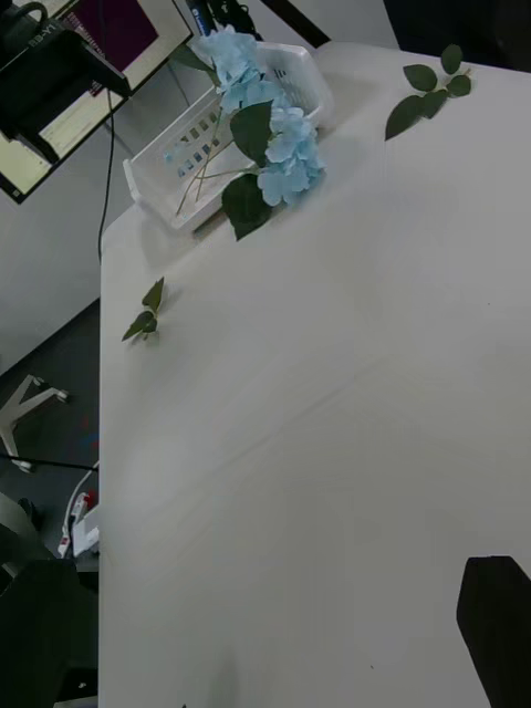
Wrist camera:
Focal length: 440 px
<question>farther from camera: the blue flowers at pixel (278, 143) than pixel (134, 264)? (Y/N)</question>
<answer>N</answer>
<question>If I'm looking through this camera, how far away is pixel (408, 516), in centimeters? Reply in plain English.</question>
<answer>32.0 centimetres.</answer>
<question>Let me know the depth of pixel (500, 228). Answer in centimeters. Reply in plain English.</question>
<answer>Estimated at 41.9 centimetres.</answer>
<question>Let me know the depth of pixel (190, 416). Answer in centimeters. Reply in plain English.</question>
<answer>Somewhere near 51.8 centimetres.</answer>
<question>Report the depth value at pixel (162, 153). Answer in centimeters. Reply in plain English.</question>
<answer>The camera is 90.7 centimetres from pixel (162, 153).</answer>
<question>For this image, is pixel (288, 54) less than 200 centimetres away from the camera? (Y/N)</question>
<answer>Y</answer>
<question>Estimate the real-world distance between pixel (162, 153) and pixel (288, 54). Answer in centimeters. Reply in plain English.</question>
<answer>~32.4 centimetres</answer>
